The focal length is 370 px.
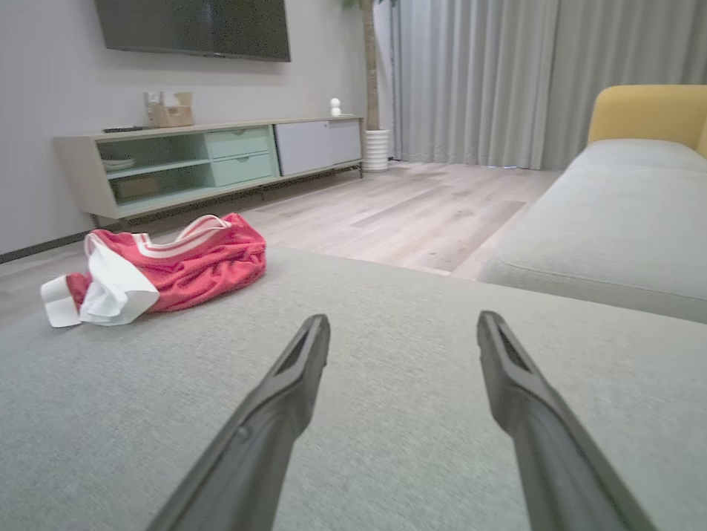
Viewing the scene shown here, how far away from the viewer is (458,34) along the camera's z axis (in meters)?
3.397

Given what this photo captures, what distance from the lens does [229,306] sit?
0.420m

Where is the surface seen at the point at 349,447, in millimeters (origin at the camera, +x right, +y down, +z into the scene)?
(-3, 115, 225)

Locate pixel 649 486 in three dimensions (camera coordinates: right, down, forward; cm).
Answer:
(16.1, 12.1, 16.9)

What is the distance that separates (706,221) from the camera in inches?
24.65

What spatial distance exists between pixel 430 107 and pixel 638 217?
345.9 cm

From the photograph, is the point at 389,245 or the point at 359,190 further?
the point at 359,190

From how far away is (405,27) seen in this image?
3665mm

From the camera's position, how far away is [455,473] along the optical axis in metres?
0.197

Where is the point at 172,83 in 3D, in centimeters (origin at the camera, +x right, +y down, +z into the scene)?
(-102.2, -103.1, 227.8)

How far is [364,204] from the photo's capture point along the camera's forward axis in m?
2.401

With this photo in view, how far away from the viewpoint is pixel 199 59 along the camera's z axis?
7.788ft

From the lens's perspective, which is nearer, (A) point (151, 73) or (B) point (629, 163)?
(B) point (629, 163)

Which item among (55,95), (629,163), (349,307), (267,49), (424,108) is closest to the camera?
(349,307)

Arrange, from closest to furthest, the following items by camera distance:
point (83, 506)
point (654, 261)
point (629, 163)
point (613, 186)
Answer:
point (83, 506)
point (654, 261)
point (613, 186)
point (629, 163)

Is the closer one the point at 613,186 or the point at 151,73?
the point at 613,186

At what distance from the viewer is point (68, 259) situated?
179.7 cm

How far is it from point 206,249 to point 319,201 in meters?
2.123

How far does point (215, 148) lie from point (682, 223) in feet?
7.033

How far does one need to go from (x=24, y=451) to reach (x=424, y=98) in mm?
4050

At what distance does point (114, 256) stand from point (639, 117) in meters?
2.787

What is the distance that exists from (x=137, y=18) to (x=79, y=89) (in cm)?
45.9

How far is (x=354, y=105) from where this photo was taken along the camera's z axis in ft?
11.643
